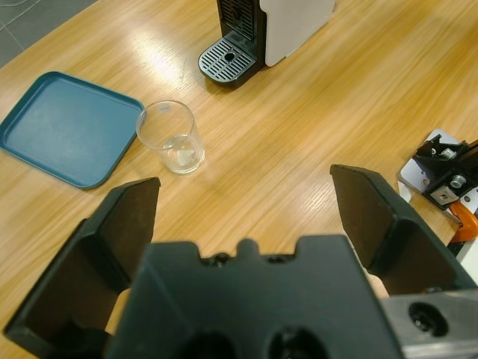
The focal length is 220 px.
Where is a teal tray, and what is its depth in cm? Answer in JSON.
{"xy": [60, 126], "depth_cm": 37.4}
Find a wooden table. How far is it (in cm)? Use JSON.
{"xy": [314, 126], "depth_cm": 36.0}
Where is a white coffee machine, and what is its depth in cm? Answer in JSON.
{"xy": [294, 22], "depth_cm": 35.0}
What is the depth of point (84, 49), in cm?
43.0
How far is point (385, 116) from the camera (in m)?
0.36
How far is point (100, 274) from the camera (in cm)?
7.8
